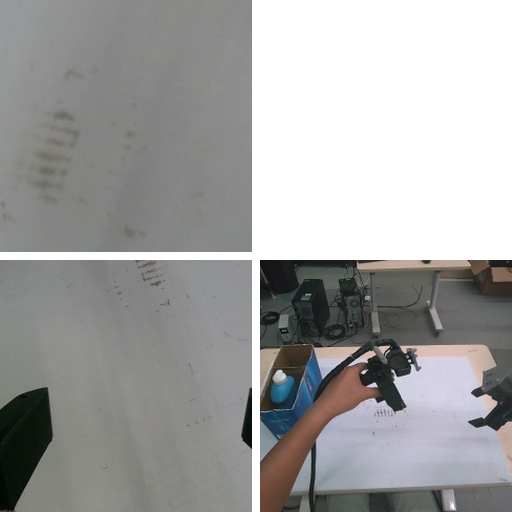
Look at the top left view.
(1) The white paper sheet located at (167,103) is how far from the camera (centimeters)? Reply in plain English.
Solution: Approximately 31.3 cm.
(2) camera to point (95,92) distance pls
(Unit: centimeters) Reply in plain English.
Solution: Depth: 31.9 cm.
(3) distance camera point (23,159)
(Unit: centimeters) Reply in plain English.
Solution: Roughly 32.2 cm.
(4) Can you tell how far point (231,211) is from the camera (centimeters)? Reply in plain English.
Solution: I'd estimate 30.2 cm.
(5) Checking: how far is point (95,92) from the white paper sheet located at (167,103) (centimeters)? Reply in plain English.
Solution: Close to 5.6 cm.
(6) Less than 20 cm between the lens and point (167,203)?
Solution: No
(7) In the actual world, point (167,203) is how far from point (152,93) (centimeters)? Reply in plain English.
Solution: The distance is about 8.4 cm.
(8) What's the z-distance of point (152,93) from the camera (centimeters)? Reply in plain English.
Solution: Maybe 31.5 cm.
